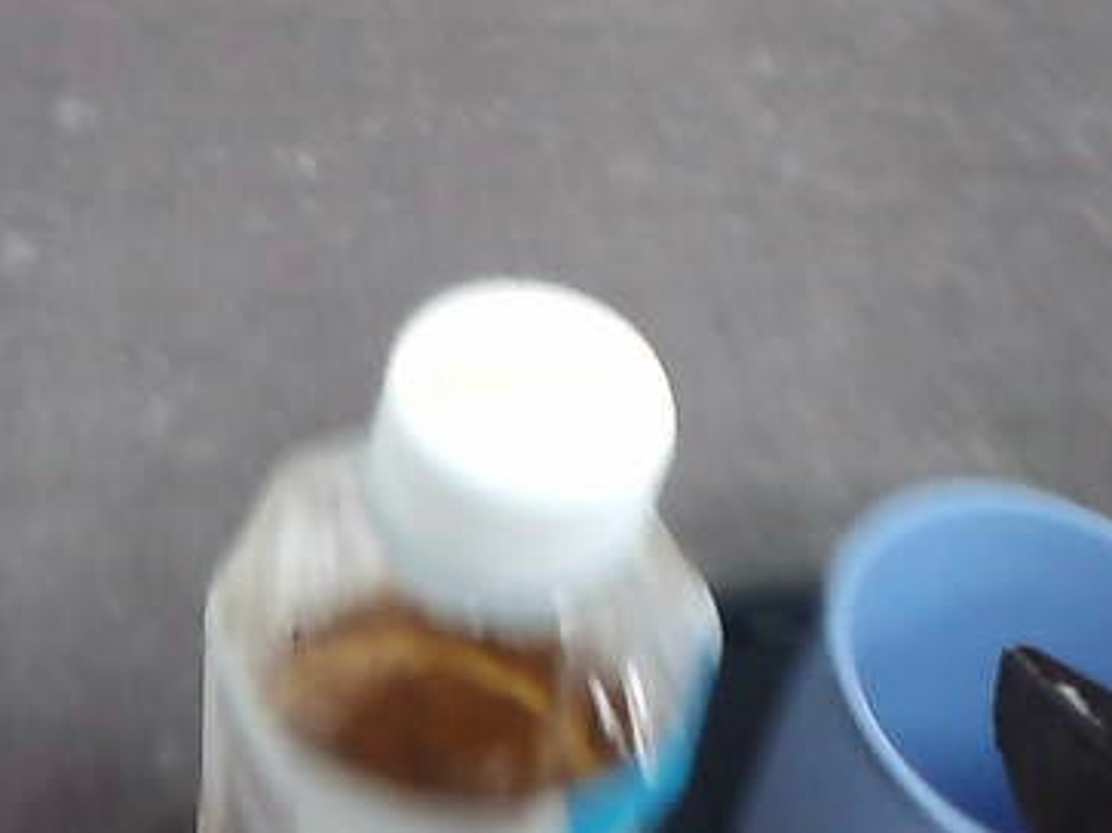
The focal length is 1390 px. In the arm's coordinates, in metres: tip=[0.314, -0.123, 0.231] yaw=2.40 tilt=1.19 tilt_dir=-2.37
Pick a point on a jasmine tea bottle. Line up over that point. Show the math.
Jasmine tea bottle: at (457, 699)
Spot straight below the gripper: below the picture
Error right in the picture ≈ -0.001 m
Error up in the picture ≈ 0.016 m
Picture right, in the arm's axes = (cos(yaw), sin(yaw)) = (cos(2.40), sin(2.40)) = (-0.737, 0.675)
Picture up, in the arm's axes = (-sin(yaw), cos(yaw)) = (-0.675, -0.737)
Move = error right · picture right + error up · picture up = -0.001 · (-0.737, 0.675) + 0.016 · (-0.675, -0.737) = (-0.010, -0.012) m
Target = tip + move = (0.314, -0.123) + (-0.010, -0.012) = (0.304, -0.135) m
Distance to move = √((-0.010)² + (-0.012)²) = 0.016 m
Already lined up (within 0.02 m)? 0.016 < 0.02, so yes
